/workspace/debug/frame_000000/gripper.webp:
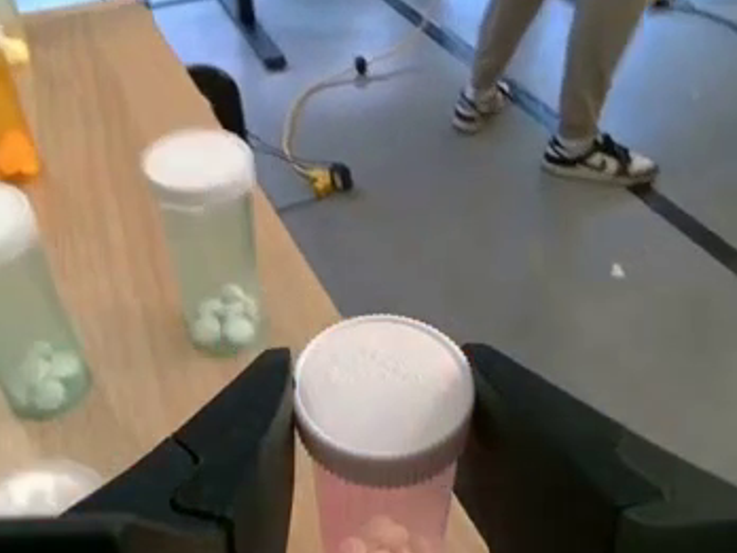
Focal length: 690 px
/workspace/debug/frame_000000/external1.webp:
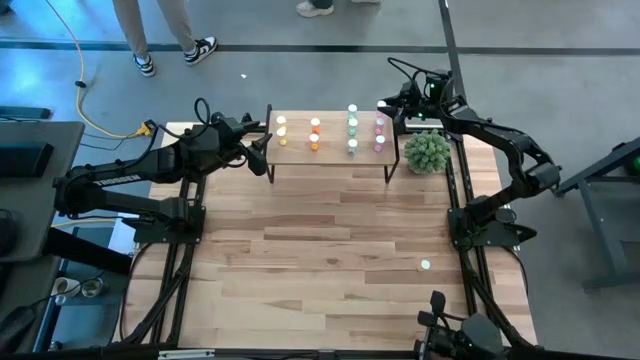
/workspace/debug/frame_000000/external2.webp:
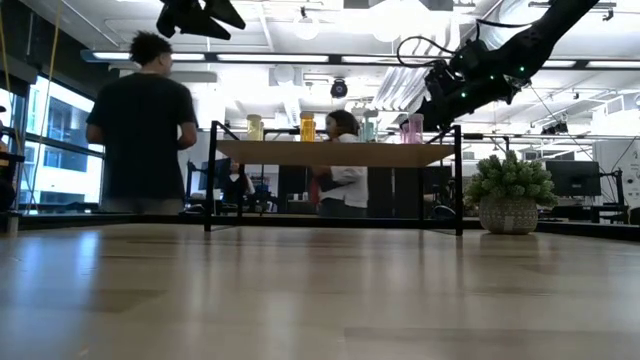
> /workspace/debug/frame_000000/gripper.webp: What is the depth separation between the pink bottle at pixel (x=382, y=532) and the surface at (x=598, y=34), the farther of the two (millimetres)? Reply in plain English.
The distance from the camera to the surface at (x=598, y=34) exceeds that to the pink bottle at pixel (x=382, y=532) by 1609 mm.
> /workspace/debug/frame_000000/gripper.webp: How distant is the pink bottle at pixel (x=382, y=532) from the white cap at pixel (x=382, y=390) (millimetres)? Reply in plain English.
The direct distance between the white cap at pixel (x=382, y=390) and the pink bottle at pixel (x=382, y=532) works out to 22 mm.
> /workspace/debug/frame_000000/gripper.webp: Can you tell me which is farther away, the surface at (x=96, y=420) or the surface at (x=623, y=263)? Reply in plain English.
Comparing how far the surface at (x=96, y=420) and the surface at (x=623, y=263) are from the camera, the farther is the surface at (x=623, y=263).
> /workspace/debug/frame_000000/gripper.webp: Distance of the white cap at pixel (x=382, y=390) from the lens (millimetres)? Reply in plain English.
The white cap at pixel (x=382, y=390) appears at a camera distance of 93 mm.
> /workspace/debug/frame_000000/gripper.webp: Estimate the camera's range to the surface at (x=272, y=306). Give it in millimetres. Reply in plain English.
The z-distance from the camera to the surface at (x=272, y=306) is 218 mm.
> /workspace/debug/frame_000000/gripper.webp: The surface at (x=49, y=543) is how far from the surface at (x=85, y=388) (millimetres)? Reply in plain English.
The surface at (x=49, y=543) lies at a distance from the surface at (x=85, y=388) of about 169 mm.
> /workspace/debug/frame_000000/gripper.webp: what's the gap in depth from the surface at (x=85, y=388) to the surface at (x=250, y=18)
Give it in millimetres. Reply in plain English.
The depth gap between the surface at (x=85, y=388) and the farther surface at (x=250, y=18) is 2435 mm.
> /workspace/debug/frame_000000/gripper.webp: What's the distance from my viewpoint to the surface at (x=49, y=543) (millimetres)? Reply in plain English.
The scene depth at the surface at (x=49, y=543) is 34 mm.
